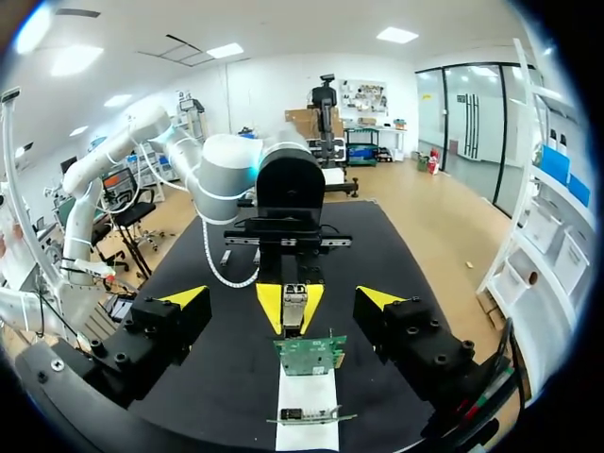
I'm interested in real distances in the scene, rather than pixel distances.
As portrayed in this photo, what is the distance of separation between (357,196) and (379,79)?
2730 mm

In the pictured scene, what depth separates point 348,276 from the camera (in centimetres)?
39.6

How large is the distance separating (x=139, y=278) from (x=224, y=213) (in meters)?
1.838

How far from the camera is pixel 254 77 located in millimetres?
2952

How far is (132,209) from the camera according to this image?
1.657m

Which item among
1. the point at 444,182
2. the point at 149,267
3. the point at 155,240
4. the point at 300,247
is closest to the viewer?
the point at 300,247

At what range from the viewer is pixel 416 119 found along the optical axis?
3.321m

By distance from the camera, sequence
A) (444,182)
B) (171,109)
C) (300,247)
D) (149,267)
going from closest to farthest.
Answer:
(300,247)
(149,267)
(444,182)
(171,109)

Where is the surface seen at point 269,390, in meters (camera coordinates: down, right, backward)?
(0.245, -0.029, -0.207)

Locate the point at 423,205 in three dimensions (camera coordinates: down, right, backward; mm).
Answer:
(-177, 1636, -2039)

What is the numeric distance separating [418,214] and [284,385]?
221.4 centimetres

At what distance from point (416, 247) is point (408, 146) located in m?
3.292

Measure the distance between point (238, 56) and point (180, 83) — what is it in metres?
1.372

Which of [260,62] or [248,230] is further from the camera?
[260,62]

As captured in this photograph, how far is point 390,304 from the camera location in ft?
0.243

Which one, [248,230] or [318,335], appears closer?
[248,230]

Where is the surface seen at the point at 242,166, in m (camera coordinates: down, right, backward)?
(-0.091, -0.081, -0.325)

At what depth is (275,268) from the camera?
176 millimetres

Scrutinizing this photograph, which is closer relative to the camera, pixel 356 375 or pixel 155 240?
pixel 356 375

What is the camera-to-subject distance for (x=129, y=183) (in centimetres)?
198.0

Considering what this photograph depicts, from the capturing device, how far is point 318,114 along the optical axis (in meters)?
2.199

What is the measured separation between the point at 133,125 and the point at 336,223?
2.252 feet

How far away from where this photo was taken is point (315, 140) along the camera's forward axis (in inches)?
121.27
